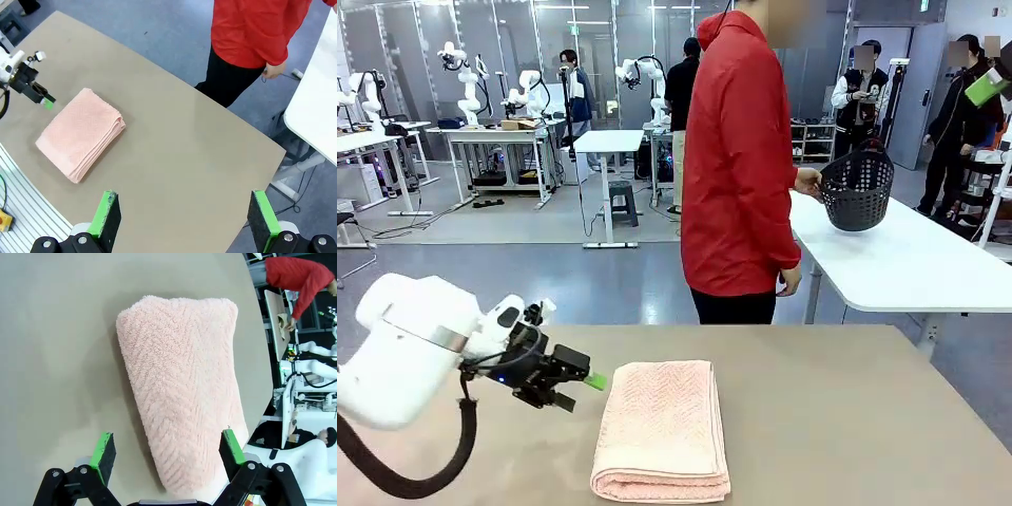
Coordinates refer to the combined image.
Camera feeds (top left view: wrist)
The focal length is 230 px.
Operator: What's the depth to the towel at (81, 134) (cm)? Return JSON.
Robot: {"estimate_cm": 67.5}
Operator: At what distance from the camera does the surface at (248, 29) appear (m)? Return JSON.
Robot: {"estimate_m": 0.632}
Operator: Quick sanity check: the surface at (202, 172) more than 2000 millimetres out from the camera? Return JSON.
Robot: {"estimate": false}
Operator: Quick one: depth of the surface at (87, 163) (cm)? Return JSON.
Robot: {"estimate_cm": 66.6}
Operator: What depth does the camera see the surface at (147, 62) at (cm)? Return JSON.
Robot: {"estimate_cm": 83.0}
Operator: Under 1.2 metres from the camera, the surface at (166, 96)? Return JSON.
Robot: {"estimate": true}
